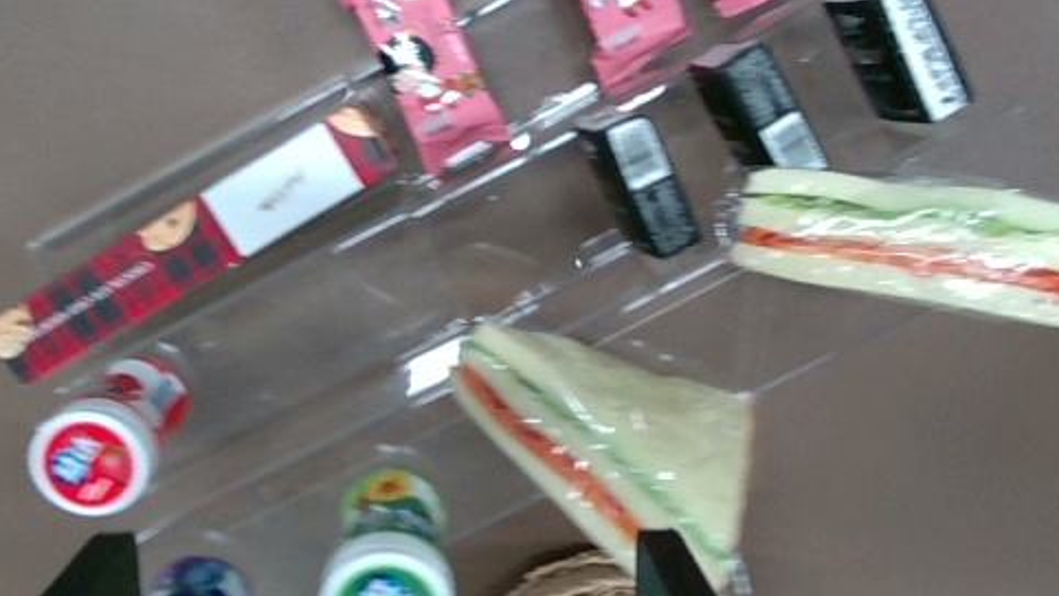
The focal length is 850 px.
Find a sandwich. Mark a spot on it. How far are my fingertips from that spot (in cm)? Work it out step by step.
Where the fingertips would meet: at (395, 538), depth ≈ 15.5 cm
Sandwich: at (998, 251), depth ≈ 32.9 cm
Ahead = object depth − fingertip depth = 32.9 − 15.5 = 17.4 cm
Right of the fingertips ≈ 22.5 cm
Down from the fingertips ≈ -5.2 cm
Straight-line distance = √(ahead² + right² + down²) = √(17.4² + 22.5² + (-5.2)²) = 28.9 cm
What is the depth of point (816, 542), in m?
0.610
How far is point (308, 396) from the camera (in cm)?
57.5
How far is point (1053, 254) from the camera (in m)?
0.318
